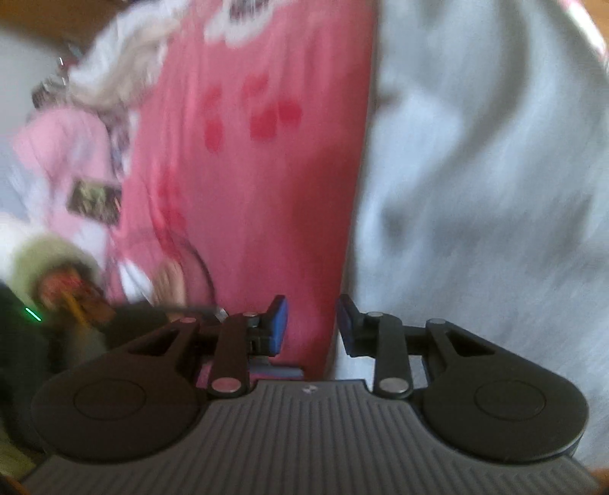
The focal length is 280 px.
Point to a pink floral cloth bedspread.
Answer:
[267, 190]
Check whether the distance from the camera to the spot at pixel [428, 256] is below 40 cm. Return a boolean.
Answer:
true
Could you check which is nearer to the camera, the spot at pixel [291, 213] or the spot at pixel [207, 106]?
Answer:
The spot at pixel [291, 213] is closer.
